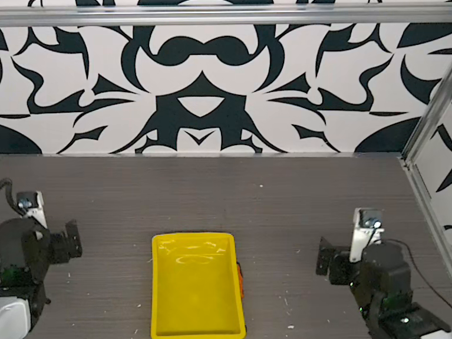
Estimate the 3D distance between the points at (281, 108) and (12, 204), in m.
0.732
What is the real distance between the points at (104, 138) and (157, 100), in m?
0.194
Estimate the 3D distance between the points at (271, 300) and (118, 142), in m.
0.602
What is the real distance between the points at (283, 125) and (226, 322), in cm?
56.8
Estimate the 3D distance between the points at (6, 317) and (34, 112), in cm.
70.6
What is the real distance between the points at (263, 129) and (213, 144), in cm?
14.2
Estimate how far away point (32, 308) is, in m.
0.656
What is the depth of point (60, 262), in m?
0.833
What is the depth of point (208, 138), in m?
1.238
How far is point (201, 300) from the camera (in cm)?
96.2
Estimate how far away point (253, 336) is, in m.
0.914
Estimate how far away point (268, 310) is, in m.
0.949
